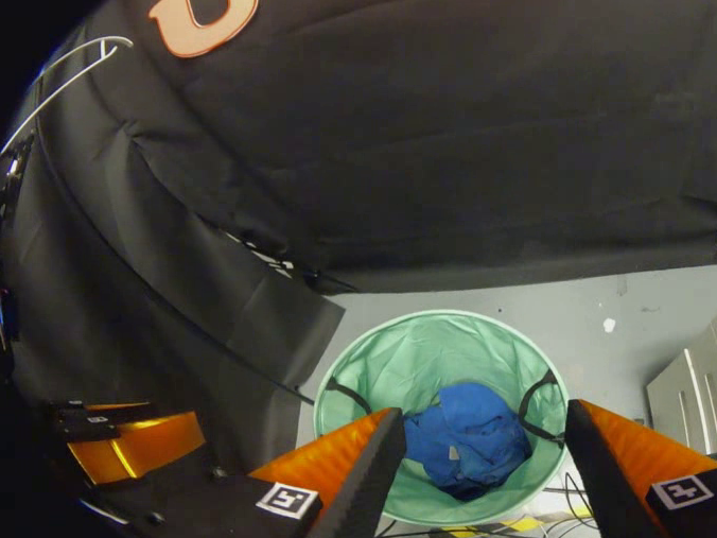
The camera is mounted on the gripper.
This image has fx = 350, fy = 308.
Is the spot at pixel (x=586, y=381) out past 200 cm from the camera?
no
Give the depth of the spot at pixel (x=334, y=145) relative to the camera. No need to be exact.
Its depth is about 79 cm.
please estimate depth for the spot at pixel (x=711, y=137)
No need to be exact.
49 cm.
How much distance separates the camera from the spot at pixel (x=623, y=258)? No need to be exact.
Close to 98 cm.
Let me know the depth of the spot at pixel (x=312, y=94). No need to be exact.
Looks like 67 cm.
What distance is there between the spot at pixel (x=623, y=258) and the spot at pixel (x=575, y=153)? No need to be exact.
Somewhere around 61 cm.
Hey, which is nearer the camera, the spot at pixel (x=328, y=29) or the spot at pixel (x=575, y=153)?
the spot at pixel (x=328, y=29)
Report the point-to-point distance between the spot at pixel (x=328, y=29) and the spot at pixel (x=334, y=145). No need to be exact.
Around 33 cm.
